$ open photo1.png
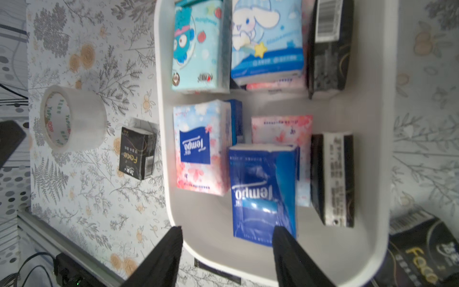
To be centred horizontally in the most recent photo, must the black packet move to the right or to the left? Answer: right
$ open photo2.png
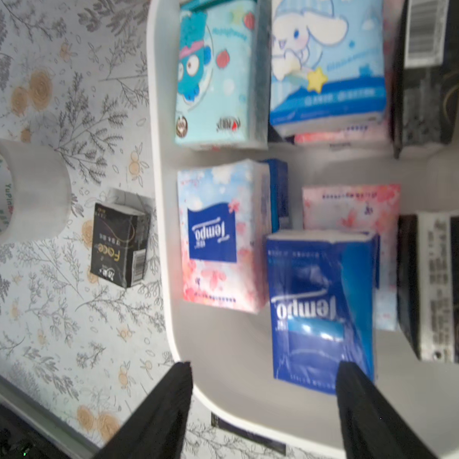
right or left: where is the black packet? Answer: left
